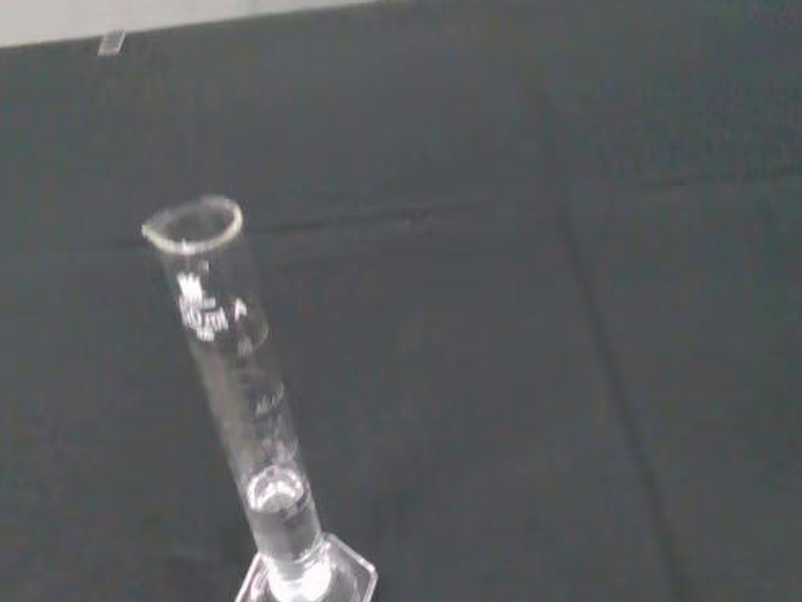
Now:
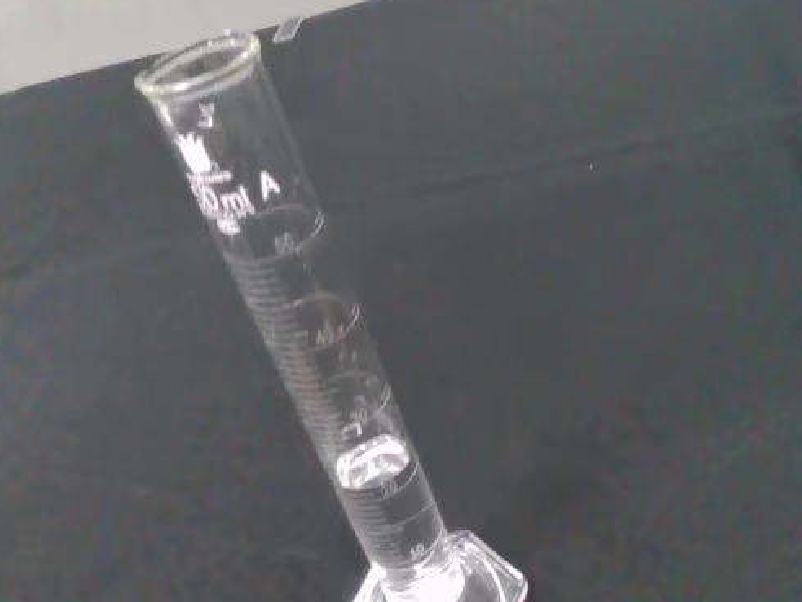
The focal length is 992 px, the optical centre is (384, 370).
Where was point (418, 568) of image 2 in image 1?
[303, 564]
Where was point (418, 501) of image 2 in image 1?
[307, 517]
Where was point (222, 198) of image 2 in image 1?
[205, 317]
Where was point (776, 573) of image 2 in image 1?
[550, 565]
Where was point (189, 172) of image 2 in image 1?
[182, 297]
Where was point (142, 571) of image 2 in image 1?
[47, 568]
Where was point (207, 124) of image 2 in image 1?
[204, 270]
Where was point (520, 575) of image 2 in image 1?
[372, 567]
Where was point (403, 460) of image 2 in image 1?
[301, 490]
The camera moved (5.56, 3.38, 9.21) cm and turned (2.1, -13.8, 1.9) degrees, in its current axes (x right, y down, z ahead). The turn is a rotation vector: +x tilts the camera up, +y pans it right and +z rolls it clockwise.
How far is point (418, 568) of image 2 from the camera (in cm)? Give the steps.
Match in image 1: (303, 564)
Lens distortion: small
Corrected for the turn = (303, 564) rotated by (-2.1, 13.8, -1.9) degrees = (551, 603)
Disparity in x = 551 - 418 = 133 px
Pixels from centre = 551 - 384 = 167 px
Depth = (focal length * move right - pixels from centre * move ahead) / disparity = (992 * 5.56 - 167 * 9.21) / 133 = (5515.52 - 1538.07) / 133 = 3977.45 / 133 = 29.9 cm
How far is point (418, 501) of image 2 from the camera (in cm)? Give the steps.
Match in image 1: (307, 517)
Lens distortion: small
Corrected for the turn = (307, 517) rotated by (-2.1, 13.8, -1.9) degrees = (553, 555)
Disparity in x = 553 - 418 = 135 px
Pixels from centre = 553 - 384 = 169 px
Depth = (focal length * move right - pixels from centre * move ahead) / disparity = (992 * 5.56 - 169 * 9.21) / 135 = (5515.52 - 1556.49) / 135 = 3959.03 / 135 = 29.3 cm
